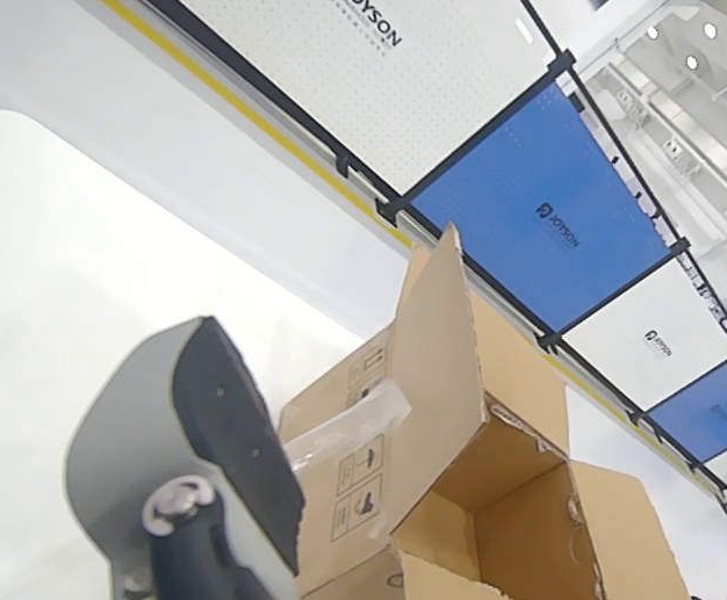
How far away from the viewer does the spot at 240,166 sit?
2.08 m.
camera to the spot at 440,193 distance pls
2.83 m.
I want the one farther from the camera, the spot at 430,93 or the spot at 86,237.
The spot at 430,93.
